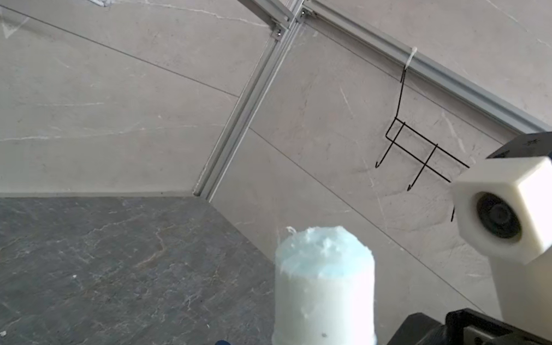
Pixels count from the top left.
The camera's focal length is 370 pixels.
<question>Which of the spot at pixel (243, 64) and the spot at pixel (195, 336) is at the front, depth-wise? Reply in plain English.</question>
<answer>Comparing how far the spot at pixel (243, 64) and the spot at pixel (195, 336) are from the camera, the nearer is the spot at pixel (195, 336).</answer>
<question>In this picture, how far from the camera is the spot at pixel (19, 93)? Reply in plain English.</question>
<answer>The camera is separated from the spot at pixel (19, 93) by 0.536 m.</answer>
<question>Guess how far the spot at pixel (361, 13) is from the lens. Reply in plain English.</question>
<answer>Along the camera's viewing axis, the spot at pixel (361, 13) is 0.756 m out.</answer>
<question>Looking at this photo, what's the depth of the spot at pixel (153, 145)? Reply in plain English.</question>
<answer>The estimated depth of the spot at pixel (153, 145) from the camera is 0.746 m.</answer>
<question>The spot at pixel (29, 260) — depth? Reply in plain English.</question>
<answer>The camera sees the spot at pixel (29, 260) at a depth of 0.476 m.</answer>
